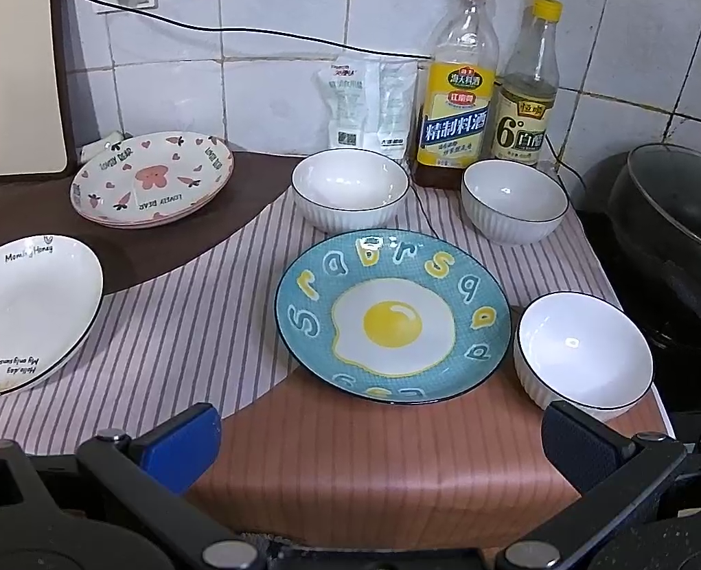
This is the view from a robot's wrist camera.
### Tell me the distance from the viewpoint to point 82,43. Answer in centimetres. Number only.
54.1

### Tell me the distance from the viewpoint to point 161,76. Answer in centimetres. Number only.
58.3

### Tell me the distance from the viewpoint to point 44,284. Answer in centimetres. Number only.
44.9

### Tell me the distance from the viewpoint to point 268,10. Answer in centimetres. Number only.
52.7

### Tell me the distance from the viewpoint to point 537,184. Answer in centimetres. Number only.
55.2

